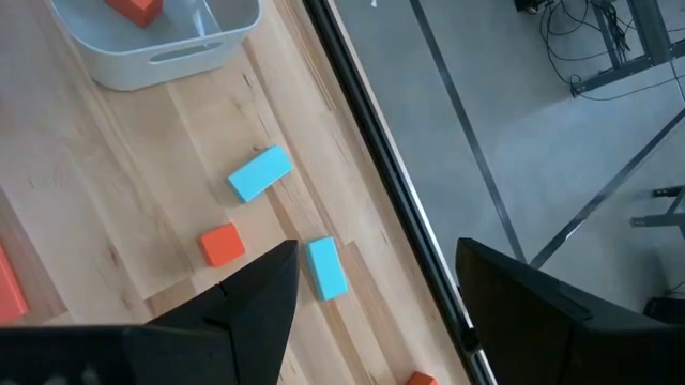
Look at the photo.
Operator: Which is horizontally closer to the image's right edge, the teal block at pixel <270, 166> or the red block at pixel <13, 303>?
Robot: the teal block
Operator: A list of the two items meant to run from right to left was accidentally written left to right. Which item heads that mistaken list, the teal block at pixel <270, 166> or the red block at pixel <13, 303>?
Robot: the red block
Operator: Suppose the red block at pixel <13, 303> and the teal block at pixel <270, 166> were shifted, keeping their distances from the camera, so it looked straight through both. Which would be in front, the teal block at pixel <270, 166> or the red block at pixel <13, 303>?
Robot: the red block
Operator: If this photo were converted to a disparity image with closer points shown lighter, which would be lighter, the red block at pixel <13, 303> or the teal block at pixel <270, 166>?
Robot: the red block
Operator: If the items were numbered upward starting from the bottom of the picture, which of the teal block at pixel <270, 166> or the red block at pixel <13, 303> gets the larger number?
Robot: the teal block
